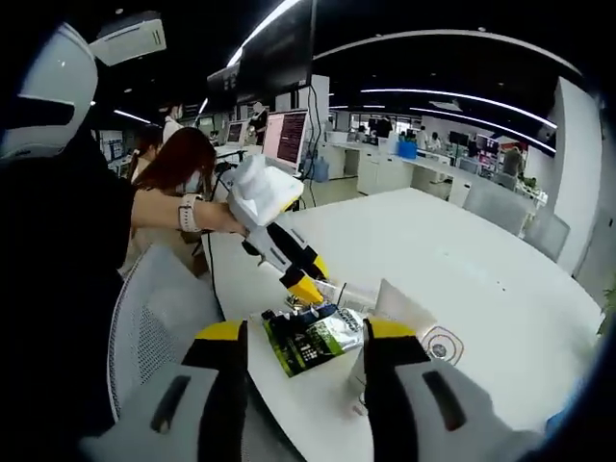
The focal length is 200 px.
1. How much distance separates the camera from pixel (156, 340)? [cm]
17.6 cm.
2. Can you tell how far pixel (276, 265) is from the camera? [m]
That's 0.241 m.
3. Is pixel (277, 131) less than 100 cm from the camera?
yes
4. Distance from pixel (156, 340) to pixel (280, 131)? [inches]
My estimate is 31.6 in.
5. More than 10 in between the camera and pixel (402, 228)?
yes
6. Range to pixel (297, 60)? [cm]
Close to 41.8 cm.
